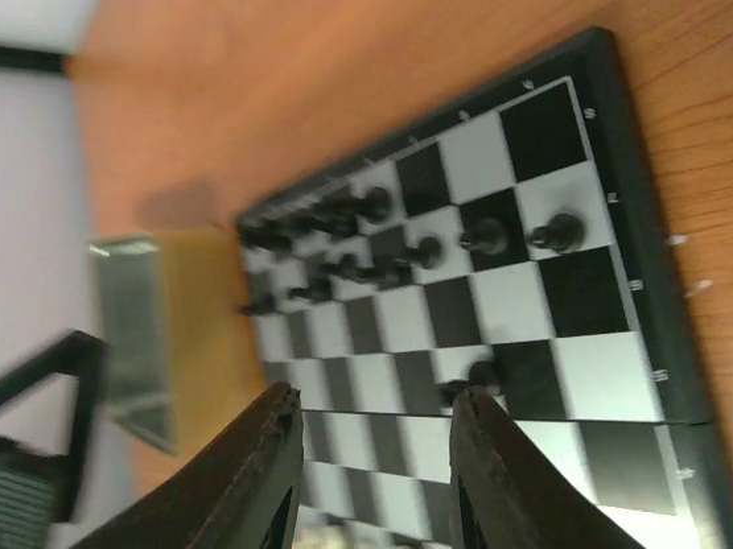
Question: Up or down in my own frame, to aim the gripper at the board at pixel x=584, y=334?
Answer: You'd move down.

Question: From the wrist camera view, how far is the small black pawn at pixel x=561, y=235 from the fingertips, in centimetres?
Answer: 12.0 centimetres.

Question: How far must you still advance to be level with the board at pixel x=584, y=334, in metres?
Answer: The board at pixel x=584, y=334: 0.085 metres.

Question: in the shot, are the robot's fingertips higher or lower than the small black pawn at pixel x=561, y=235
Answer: The robot's fingertips are lower in the shot.

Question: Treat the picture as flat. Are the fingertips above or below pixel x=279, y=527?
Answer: In the picture, the fingertips are above pixel x=279, y=527.

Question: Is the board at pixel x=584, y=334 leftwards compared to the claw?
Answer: no

